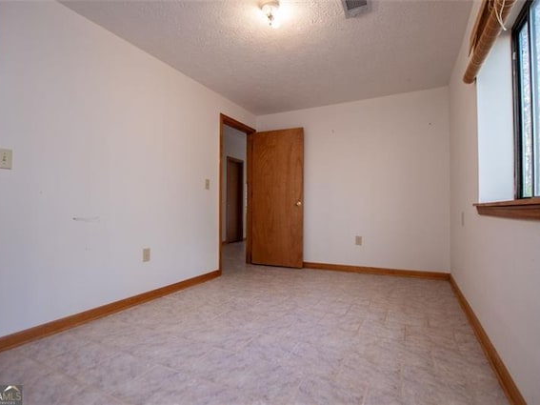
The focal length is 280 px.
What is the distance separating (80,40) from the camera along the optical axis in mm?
2002

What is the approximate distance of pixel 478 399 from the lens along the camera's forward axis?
1.23m

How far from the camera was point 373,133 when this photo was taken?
360 centimetres

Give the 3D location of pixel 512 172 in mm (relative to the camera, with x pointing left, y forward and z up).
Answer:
(-1383, 1632, 168)

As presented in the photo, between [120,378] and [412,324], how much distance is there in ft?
6.02

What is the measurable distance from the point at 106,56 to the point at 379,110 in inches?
117

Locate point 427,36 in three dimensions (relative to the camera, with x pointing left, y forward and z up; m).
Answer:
(-1.23, 2.24, 1.30)

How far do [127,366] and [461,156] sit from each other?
2888 millimetres

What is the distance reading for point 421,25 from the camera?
2.10m

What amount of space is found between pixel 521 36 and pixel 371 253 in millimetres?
2567

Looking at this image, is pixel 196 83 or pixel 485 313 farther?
pixel 196 83

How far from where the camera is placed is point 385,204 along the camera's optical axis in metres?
3.52

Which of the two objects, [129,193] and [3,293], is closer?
[3,293]

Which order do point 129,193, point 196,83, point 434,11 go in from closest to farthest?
point 434,11, point 129,193, point 196,83

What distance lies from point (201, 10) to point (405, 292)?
115 inches

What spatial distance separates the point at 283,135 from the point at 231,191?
9.26 feet

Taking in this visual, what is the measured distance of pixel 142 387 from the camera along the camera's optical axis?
50.9 inches

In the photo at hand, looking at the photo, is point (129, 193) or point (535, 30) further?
point (129, 193)

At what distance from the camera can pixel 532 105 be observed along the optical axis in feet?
4.44

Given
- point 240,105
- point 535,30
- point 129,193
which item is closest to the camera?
point 535,30

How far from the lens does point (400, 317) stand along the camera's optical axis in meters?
2.13

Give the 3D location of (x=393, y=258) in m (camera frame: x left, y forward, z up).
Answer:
(-1.50, 3.47, -0.68)

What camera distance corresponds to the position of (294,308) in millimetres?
2328
